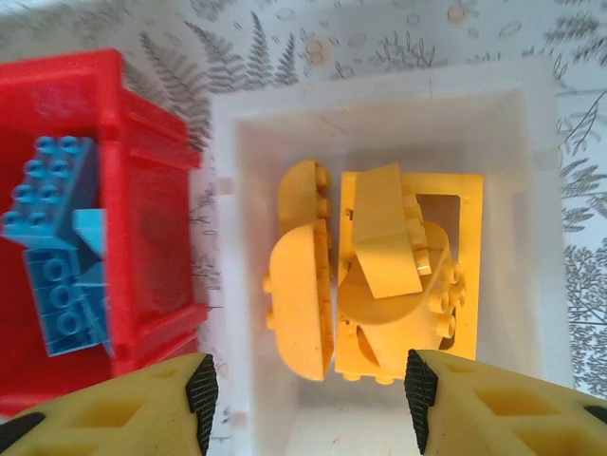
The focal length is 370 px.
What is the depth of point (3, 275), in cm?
20.7
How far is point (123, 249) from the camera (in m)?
0.148
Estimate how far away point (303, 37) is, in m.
0.214
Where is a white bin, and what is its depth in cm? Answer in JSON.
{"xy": [481, 119], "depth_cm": 14.8}
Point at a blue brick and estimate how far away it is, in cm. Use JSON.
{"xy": [60, 184], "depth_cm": 20.3}
